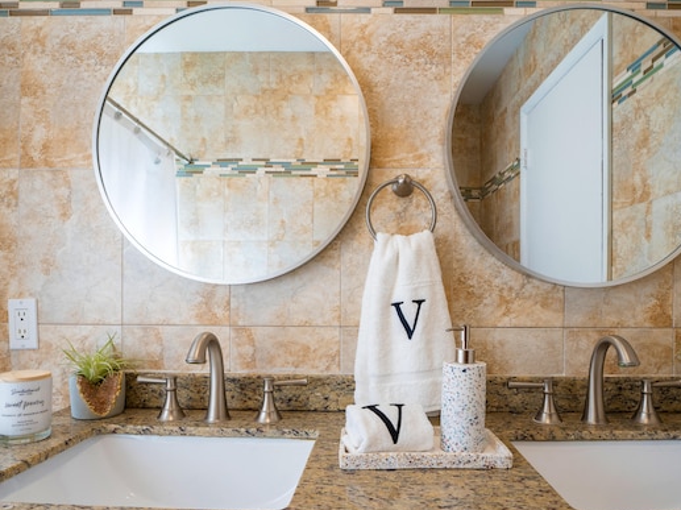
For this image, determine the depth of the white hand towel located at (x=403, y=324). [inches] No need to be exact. The white hand towel located at (x=403, y=324) sits about 60 inches away.
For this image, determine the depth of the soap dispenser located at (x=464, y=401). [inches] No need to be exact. The soap dispenser located at (x=464, y=401) sits about 50 inches away.
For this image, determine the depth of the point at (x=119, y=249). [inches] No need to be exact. The point at (x=119, y=249) sits about 64 inches away.
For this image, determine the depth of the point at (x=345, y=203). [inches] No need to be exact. The point at (x=345, y=203) sits about 62 inches away.
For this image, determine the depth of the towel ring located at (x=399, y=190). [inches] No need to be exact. The towel ring located at (x=399, y=190) sits about 62 inches away.
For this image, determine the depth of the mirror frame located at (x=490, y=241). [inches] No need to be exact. The mirror frame located at (x=490, y=241) sits about 62 inches away.
